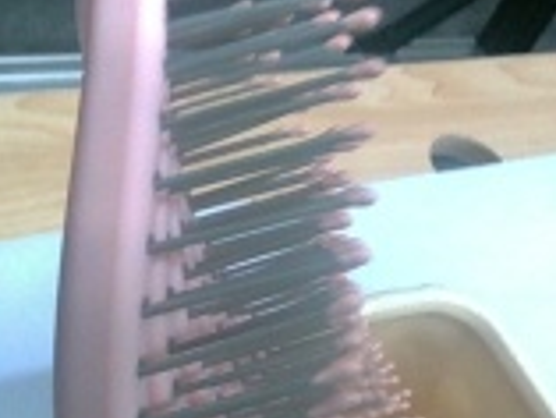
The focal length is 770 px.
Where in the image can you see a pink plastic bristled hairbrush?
[196, 270]

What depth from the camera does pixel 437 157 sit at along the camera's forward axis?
0.433m

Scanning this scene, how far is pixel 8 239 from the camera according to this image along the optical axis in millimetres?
309

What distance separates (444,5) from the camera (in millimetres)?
1463

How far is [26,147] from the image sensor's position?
0.345 m

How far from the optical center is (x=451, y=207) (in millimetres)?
381

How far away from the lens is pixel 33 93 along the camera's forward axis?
1.206 ft

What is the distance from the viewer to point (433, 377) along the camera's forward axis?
0.689ft

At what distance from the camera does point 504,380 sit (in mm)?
191

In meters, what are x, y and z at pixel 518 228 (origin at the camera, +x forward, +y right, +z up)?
(0.388, 0.118, -0.009)

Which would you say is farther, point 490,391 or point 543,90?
point 543,90

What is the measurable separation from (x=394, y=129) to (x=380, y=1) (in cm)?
127.8

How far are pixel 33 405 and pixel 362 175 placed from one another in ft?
0.690

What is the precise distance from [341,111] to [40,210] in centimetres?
18.2

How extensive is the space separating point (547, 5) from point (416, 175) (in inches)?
49.44

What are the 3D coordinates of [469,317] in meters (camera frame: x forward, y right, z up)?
(0.195, 0.047, -0.026)
